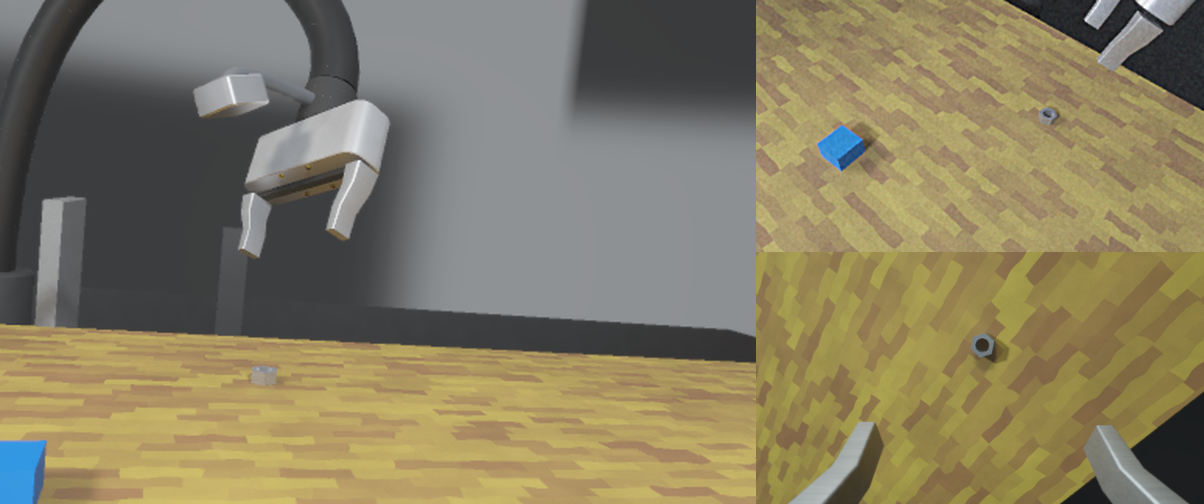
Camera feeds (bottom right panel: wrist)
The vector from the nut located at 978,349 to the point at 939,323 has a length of 47 mm.
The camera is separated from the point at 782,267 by 238 mm.
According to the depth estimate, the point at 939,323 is 214 mm from the camera.
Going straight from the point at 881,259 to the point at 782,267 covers 125 mm.
